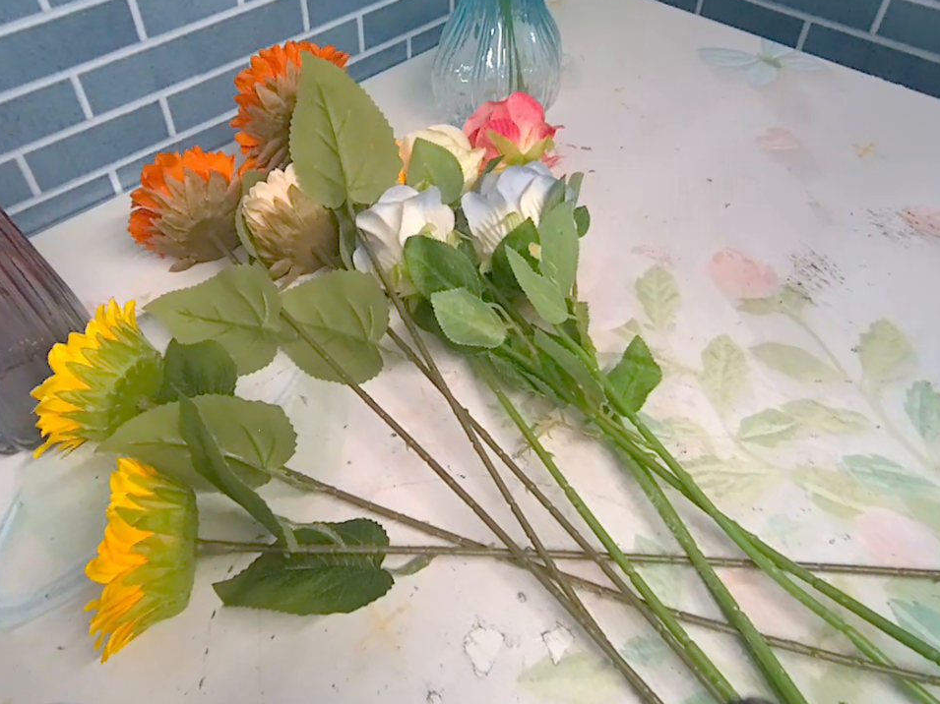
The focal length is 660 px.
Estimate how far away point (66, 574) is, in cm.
34.1
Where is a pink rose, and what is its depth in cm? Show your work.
Location: (511, 129)
Edge pixels: (465, 127), (559, 129)
Span in pixels = √((559 − 465)² + (129 − 127)²) = 94 px
Actual span ≈ 7.1 cm
Depth = focal length × actual span ÷ span in pixels = 660 × 7.1 ÷ 94 = 49.9 cm
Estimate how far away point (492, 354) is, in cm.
39.4
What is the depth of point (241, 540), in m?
0.347
